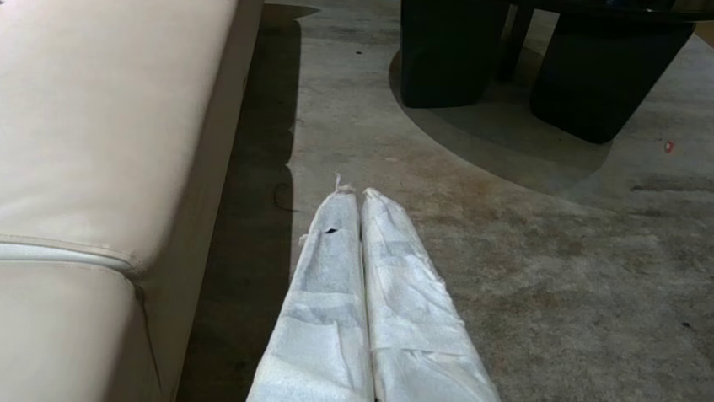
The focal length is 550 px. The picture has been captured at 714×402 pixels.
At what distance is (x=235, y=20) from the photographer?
2.906ft

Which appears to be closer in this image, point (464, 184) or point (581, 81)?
point (464, 184)

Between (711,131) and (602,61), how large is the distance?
0.497 meters

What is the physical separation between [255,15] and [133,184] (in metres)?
0.868

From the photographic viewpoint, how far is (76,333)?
0.360 meters

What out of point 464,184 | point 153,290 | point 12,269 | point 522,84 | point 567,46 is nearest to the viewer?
point 12,269

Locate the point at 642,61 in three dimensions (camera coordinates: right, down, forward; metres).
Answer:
(0.638, -0.312, 1.315)

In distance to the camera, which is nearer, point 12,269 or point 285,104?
point 12,269

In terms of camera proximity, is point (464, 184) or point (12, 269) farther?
point (464, 184)

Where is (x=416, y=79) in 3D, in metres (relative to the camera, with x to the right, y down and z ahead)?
(0.150, -0.312, 1.468)

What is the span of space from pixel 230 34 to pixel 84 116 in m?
0.337

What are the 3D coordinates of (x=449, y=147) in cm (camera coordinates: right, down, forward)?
(22.6, -13.1, 140.2)

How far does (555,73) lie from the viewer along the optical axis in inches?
57.67

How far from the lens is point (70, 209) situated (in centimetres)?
45.5

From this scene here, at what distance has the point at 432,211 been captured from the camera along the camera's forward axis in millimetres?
1194

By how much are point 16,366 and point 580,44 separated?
137.0 cm

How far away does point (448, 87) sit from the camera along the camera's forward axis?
1.504m

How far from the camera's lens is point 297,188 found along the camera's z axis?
1196 mm

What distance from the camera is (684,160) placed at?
1475 mm

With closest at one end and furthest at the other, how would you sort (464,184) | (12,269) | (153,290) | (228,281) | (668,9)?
1. (12,269)
2. (153,290)
3. (228,281)
4. (668,9)
5. (464,184)

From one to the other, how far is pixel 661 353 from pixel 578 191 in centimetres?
44.7

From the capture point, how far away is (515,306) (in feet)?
3.311

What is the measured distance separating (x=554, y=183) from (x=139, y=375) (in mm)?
1113
